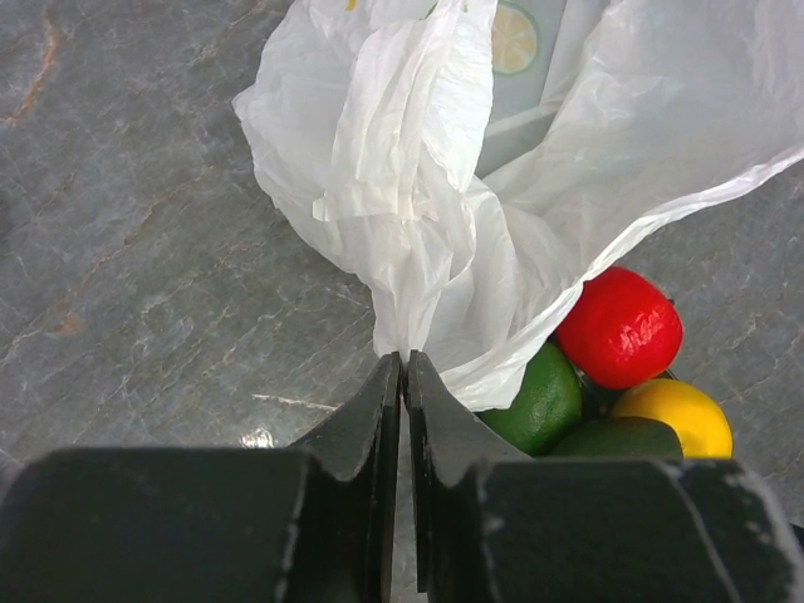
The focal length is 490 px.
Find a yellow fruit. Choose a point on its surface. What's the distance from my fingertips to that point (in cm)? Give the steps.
Where the fingertips would meet: at (403, 364), depth ~ 14.9 cm
Yellow fruit: at (673, 402), depth ~ 31.5 cm
Forward = object depth - fingertip depth = 31.5 - 14.9 = 16.6 cm
Right of the fingertips ~ 17.3 cm
Down from the fingertips ~ 4.6 cm
Straight-line distance = sqrt(forward**2 + right**2 + down**2) = sqrt(16.6**2 + 17.3**2 + 4.6**2) = 24.4 cm
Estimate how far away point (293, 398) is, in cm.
35.5
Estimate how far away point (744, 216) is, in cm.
43.4
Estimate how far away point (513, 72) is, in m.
0.405
